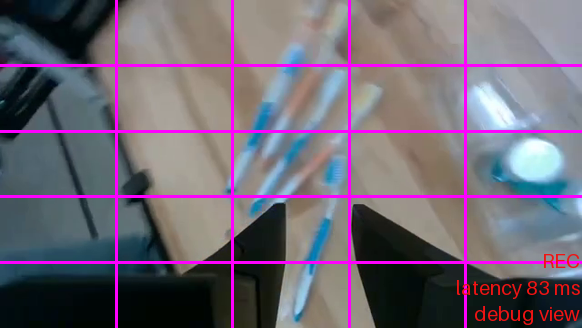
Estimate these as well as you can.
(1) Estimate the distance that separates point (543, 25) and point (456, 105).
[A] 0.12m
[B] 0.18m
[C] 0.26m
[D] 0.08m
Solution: [D]
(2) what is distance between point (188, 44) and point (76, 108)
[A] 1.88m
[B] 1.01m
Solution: [A]
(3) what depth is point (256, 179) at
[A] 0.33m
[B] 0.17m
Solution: [A]
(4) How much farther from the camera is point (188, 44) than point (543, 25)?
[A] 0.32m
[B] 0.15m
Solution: [B]
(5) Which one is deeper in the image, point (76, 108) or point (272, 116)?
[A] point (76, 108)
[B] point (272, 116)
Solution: [A]
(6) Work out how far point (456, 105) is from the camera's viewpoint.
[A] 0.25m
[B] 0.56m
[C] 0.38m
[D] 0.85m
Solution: [A]
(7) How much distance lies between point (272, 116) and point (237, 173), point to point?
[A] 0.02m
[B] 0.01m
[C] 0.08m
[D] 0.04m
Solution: [C]
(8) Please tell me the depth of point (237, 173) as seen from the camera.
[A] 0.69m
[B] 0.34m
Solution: [B]
